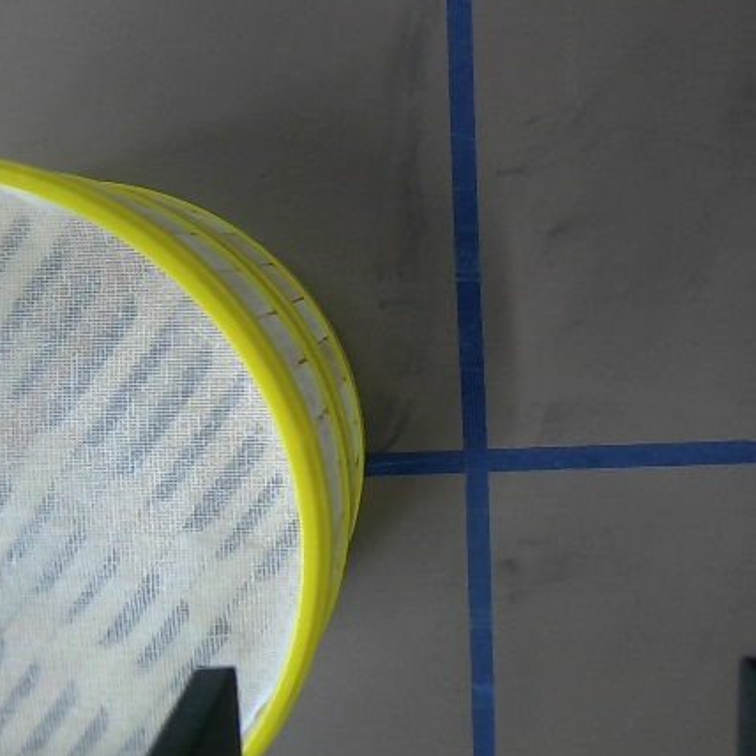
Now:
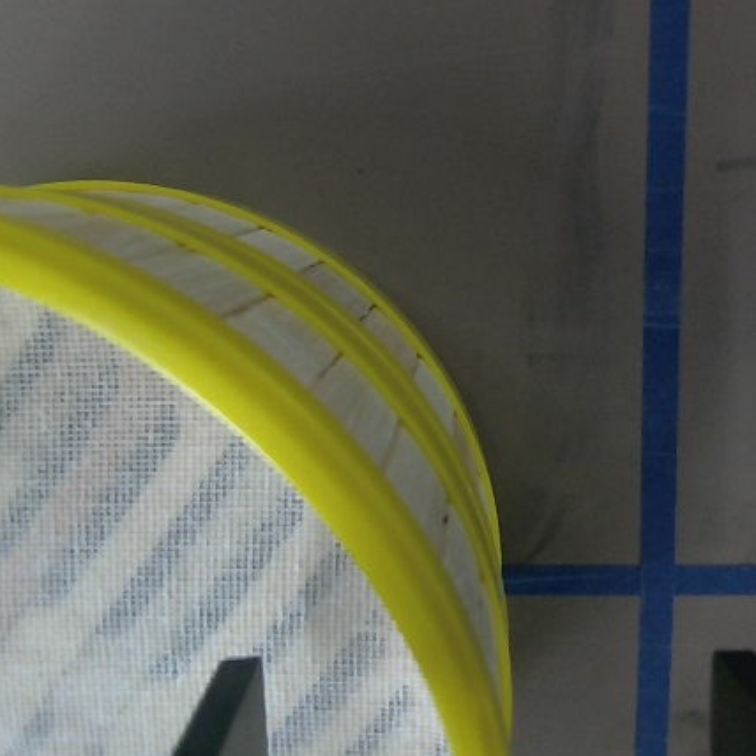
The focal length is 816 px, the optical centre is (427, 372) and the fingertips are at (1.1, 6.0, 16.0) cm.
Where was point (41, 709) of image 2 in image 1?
[46, 494]
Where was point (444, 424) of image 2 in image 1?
[314, 335]
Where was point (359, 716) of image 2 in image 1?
[249, 492]
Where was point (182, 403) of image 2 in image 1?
[140, 292]
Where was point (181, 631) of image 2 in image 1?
[137, 440]
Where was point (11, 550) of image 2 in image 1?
[31, 389]
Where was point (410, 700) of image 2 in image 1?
[280, 479]
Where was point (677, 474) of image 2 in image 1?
[485, 383]
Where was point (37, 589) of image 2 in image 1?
[47, 414]
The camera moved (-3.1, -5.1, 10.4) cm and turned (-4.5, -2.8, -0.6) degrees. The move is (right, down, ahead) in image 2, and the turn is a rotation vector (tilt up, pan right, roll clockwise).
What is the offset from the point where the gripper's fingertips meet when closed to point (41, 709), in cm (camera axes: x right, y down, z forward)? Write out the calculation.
Match in image 1: (46, 494)
Lens distortion: small
With the camera's turn undone = (46, 494) rotated by (4.5, 2.8, 0.6) degrees = (96, 424)
Parallax in y = 424 - 709 = -285 px
Pixels from centre = 424 - 372 = 52 px
Depth = (focal length * move down - pixels from centre * move ahead) / parallax = (816 * (-5.1) - 52 * 10.4) / (-285) = (-4161.6 - 540.8) / (-285) = -4702.4 / (-285) = 16.5 cm
Right of the camera = (x - centre x) * depth / focal length = (41 - 427) * 16.5 / 816 = -7.8 cm
Down from the camera = (y - centre y) * depth / focal length = (709 - 372) * 16.5 / 816 = 6.8 cm
From the fingertips = (right, down, depth) - fingertips = (-7.8, 6.8, 16.5) - (1.1, 6.0, 16.0) = (-8.9, 0.8, 0.5) cm
Between the fingers? no
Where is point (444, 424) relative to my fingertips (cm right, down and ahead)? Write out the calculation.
Match in image 1: (314, 335)
Lens distortion: small
With the camera's turn undone = (314, 335) rotated by (4.5, 2.8, 0.6) degrees = (355, 270)
Parallax in y = 270 - 424 = -154 px
Pixels from centre = 270 - 372 = -102 px
Depth = (focal length * move down - pixels from centre * move ahead) / parallax = (816 * (-5.1) - (-102) * 10.4) / (-154) = (-4161.6 - (-1060.8)) / (-154) = -3100.8 / (-154) = 20.1 cm
Right of the camera = (x - centre x) * depth / focal length = (444 - 427) * 20.1 / 816 = 0.4 cm
Down from the camera = (y - centre y) * depth / focal length = (424 - 372) * 20.1 / 816 = 1.3 cm
From the fingertips = (right, down, depth) - fingertips = (0.4, 1.3, 20.1) - (1.1, 6.0, 16.0) = (-0.7, -4.7, 4.1) cm
Between the fingers? no
